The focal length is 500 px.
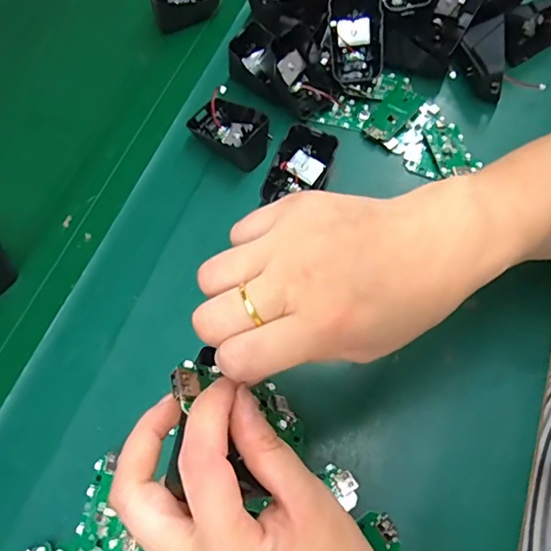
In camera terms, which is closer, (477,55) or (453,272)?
(453,272)

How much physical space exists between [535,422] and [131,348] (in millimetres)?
286

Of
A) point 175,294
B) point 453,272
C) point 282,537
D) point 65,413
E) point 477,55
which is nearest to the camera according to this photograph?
point 282,537

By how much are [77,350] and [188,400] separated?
19.1cm

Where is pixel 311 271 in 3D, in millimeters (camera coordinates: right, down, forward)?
(14, -1, 194)

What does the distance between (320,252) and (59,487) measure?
0.252m

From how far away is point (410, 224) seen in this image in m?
0.212

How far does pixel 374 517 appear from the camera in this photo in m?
0.307

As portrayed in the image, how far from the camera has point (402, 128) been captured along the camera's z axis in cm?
43.3

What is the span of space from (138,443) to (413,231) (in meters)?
0.145

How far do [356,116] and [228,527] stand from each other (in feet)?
1.215

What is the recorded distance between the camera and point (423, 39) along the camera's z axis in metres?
0.443

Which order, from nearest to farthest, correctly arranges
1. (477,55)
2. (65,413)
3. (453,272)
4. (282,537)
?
1. (282,537)
2. (453,272)
3. (65,413)
4. (477,55)

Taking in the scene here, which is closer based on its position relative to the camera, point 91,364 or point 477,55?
point 91,364

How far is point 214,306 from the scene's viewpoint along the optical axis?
0.201 meters

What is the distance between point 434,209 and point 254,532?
0.483ft

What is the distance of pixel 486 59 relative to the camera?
16.68 inches

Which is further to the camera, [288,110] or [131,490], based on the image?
[288,110]

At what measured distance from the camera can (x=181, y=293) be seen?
38.9 centimetres

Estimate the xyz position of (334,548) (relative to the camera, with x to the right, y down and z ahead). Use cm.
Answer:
(2.2, 10.2, 18.7)

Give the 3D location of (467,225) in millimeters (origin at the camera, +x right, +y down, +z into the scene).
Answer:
(82, -22, 212)

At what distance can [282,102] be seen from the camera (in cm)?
43.5

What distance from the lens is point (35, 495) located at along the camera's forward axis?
0.323 m
